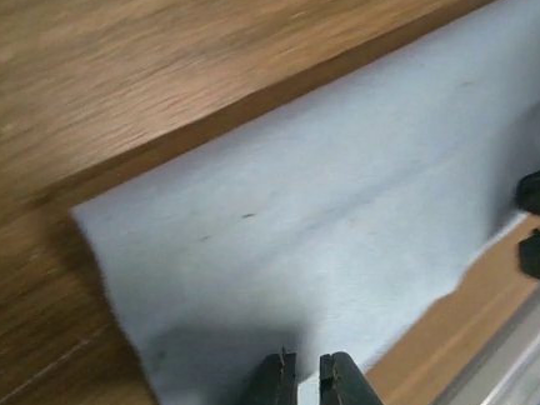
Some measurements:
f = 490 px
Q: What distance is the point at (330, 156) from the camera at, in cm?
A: Approx. 8.2 centimeters.
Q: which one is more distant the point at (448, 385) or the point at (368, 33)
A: The point at (448, 385).
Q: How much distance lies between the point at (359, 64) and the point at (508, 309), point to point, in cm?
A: Approx. 12.3 centimeters.
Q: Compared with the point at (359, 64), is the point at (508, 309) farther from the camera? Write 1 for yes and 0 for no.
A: 1
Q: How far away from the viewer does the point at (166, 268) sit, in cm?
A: Approx. 7.0 centimeters.
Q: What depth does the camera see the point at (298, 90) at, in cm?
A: Approx. 7.6 centimeters.
